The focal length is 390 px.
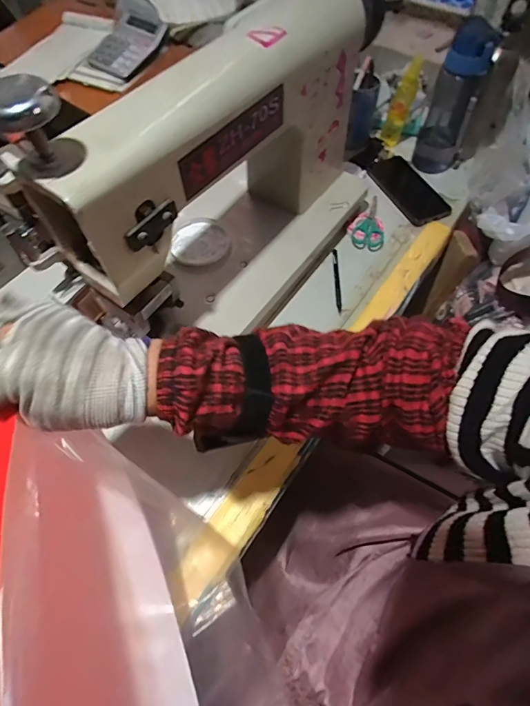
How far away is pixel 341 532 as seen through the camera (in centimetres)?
52.1

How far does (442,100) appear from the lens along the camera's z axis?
0.703 meters

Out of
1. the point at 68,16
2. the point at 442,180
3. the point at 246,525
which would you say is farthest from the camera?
the point at 68,16

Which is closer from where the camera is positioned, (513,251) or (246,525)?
(246,525)

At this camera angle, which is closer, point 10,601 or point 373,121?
point 10,601

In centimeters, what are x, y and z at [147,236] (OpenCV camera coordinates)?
(-10.9, -10.9, 36.5)

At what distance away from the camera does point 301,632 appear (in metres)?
0.451

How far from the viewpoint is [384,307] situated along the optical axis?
0.607m

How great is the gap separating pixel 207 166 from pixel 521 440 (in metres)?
0.355

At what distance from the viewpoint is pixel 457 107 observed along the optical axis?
68.4 centimetres

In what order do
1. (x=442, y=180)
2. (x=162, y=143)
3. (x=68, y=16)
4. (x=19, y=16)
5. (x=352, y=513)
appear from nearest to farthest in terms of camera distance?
(x=162, y=143), (x=352, y=513), (x=442, y=180), (x=68, y=16), (x=19, y=16)

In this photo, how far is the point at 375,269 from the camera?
2.093 feet

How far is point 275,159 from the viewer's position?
21.62 inches

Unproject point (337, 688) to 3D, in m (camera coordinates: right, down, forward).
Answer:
(0.069, 0.320, 0.375)

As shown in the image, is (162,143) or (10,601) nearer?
(10,601)

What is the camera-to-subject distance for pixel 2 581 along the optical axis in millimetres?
218

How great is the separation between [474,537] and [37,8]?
7.012 feet

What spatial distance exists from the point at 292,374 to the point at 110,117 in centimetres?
26.5

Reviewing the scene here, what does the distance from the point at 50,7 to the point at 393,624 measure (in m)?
2.052

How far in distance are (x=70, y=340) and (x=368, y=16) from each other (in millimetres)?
535

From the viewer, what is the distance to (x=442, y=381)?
0.276 m

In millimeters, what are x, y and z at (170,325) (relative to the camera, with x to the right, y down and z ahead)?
(-128, -38, 532)

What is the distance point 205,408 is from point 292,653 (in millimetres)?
344
